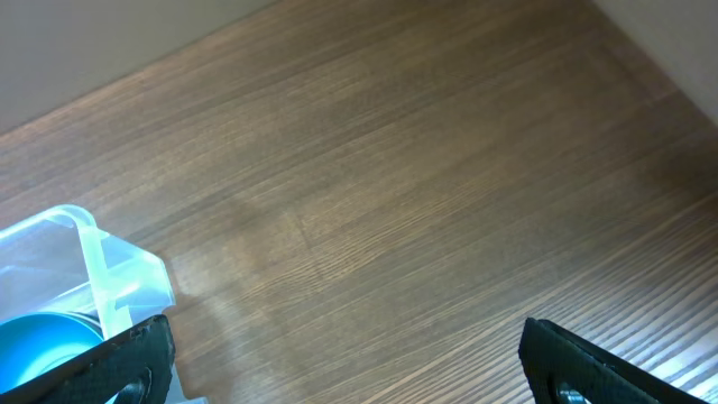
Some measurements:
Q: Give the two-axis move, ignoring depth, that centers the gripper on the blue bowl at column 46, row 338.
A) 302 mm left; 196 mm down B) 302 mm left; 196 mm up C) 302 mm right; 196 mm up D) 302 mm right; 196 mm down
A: A)
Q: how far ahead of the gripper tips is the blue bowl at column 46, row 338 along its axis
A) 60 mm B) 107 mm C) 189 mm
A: C)
